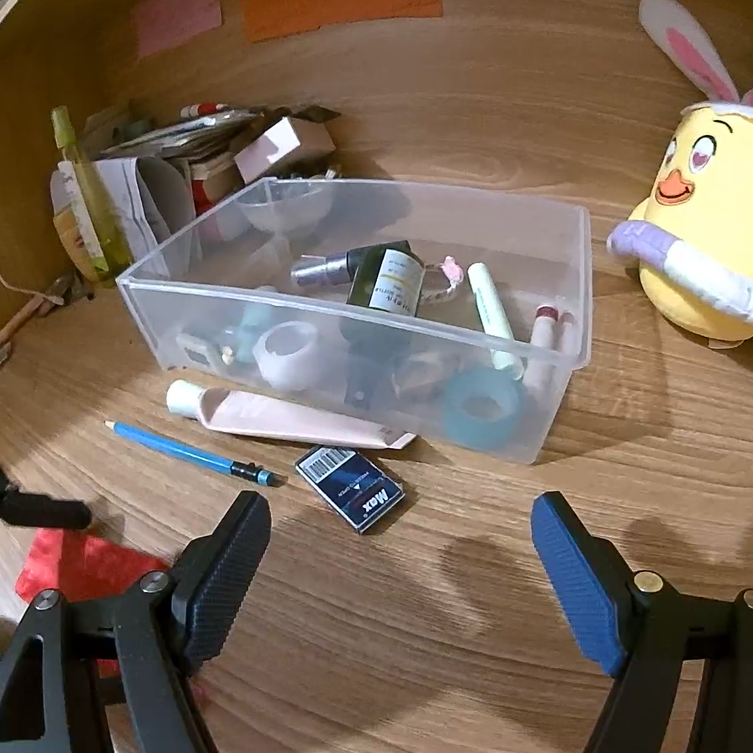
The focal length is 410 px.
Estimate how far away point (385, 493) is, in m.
0.179
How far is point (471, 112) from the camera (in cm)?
30.4
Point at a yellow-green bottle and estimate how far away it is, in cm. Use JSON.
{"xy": [92, 212], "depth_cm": 30.6}
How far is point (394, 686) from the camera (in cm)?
12.7
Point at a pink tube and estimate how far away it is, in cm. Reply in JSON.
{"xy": [285, 413], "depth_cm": 21.1}
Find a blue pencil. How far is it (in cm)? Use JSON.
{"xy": [187, 452], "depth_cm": 20.2}
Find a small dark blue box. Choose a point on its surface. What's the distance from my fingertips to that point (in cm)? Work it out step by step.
Where the fingertips would meet: pixel (401, 507), depth: about 12.9 cm
Small dark blue box: pixel (352, 488), depth: about 18.2 cm
Ahead = object depth - fingertip depth = 18.2 - 12.9 = 5.3 cm
Right of the fingertips: about -2.2 cm
Down from the fingertips: about 0.6 cm
Straight-line distance = sqrt(ahead^2 + right^2 + down^2) = sqrt(5.3^2 + (-2.2)^2 + 0.6^2) = 5.8 cm
